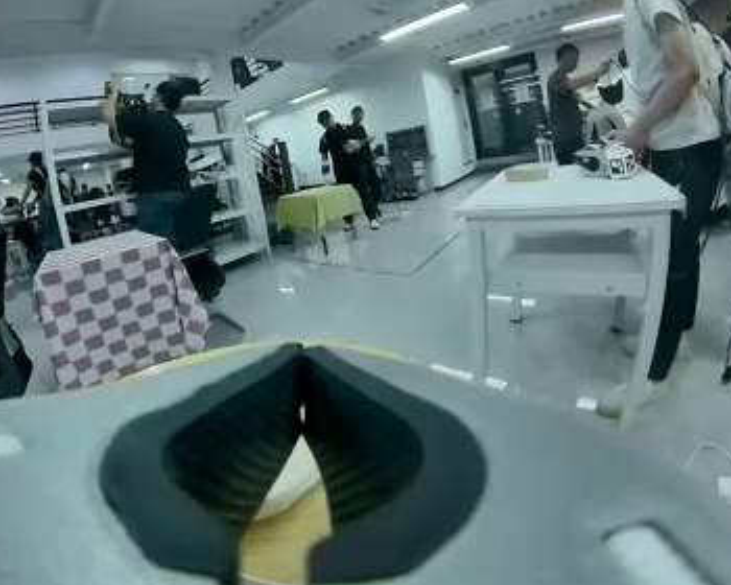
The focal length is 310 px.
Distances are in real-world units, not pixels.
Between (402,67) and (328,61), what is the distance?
1.343m

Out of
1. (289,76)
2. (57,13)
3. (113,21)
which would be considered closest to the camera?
(57,13)

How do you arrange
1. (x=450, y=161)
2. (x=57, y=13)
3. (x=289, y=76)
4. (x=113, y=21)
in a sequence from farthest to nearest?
(x=450, y=161) → (x=289, y=76) → (x=113, y=21) → (x=57, y=13)

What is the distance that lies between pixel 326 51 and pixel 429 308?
186.17 inches

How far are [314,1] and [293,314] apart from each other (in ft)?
10.449

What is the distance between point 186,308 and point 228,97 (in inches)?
102.04

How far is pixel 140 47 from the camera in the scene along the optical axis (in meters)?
2.149

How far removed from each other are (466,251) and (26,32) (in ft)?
15.689

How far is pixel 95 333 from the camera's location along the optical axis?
3.775ft

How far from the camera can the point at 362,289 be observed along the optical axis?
2501 mm

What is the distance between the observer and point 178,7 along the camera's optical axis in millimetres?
1973

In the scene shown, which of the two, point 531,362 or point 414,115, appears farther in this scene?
point 414,115

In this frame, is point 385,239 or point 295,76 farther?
point 295,76

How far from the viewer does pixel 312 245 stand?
382.0 centimetres

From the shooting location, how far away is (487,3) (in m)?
3.073

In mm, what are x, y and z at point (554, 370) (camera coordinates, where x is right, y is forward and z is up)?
(823, 1391, -374)

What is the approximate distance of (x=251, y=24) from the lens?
9.231ft

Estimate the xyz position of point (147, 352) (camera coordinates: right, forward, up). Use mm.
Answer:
(-1024, 1358, -351)

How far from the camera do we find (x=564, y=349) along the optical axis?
4.873 ft

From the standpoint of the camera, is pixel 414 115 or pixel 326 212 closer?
pixel 326 212

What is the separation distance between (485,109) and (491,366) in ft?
17.824

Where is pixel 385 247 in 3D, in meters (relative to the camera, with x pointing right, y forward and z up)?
(0.214, 3.356, 0.461)

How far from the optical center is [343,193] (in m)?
3.412
